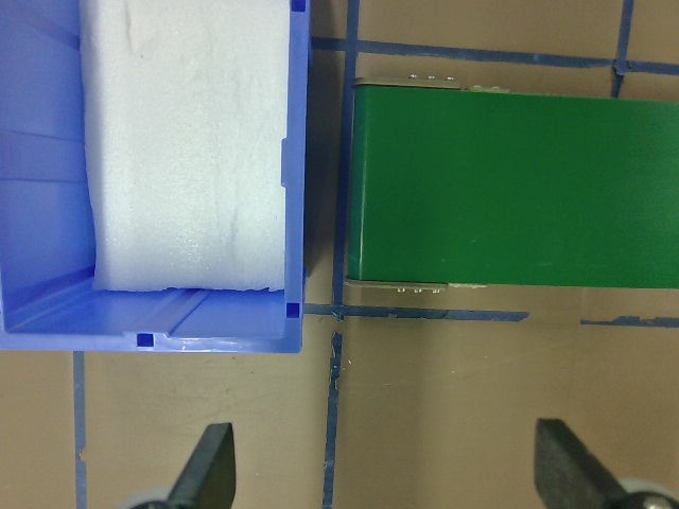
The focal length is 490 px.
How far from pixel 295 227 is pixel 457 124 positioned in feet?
0.51

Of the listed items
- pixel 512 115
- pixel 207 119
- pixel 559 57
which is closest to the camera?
pixel 512 115

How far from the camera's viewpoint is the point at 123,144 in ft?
1.33

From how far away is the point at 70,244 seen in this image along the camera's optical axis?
39.0cm

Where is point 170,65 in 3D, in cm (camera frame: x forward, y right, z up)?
(40.0, -14.0, 15.6)

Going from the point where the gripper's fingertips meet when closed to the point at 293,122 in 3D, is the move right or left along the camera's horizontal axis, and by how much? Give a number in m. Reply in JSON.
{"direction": "left", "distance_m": 0.043}

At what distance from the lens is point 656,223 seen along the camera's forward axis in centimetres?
39.6

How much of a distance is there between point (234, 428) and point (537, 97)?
397 millimetres

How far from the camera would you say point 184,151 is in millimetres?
408

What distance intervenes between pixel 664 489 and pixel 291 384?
1.328 feet

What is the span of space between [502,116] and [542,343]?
0.23 metres

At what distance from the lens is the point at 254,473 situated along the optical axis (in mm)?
484

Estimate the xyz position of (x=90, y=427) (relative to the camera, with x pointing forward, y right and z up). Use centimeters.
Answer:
(46.9, -24.1, -16.4)

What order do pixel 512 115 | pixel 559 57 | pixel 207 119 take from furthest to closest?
pixel 559 57, pixel 207 119, pixel 512 115

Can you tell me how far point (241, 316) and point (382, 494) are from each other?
26.0 cm

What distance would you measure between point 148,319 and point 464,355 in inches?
11.44

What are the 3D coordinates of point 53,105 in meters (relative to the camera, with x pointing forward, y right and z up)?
(0.366, -0.216, 0.113)

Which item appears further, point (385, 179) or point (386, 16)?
point (386, 16)

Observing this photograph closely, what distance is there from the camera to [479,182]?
0.38 meters

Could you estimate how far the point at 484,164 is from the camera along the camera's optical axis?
38.1cm

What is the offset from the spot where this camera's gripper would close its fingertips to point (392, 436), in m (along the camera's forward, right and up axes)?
(0.325, 0.036, -0.120)

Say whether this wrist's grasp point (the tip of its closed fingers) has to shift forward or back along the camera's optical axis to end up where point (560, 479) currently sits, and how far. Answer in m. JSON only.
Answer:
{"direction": "back", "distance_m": 0.033}

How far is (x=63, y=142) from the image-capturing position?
0.38 meters

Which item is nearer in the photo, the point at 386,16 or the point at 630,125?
the point at 630,125

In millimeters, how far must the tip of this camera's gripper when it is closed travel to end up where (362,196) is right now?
244

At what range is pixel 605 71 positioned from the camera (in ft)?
1.47

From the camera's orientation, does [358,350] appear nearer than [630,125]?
No
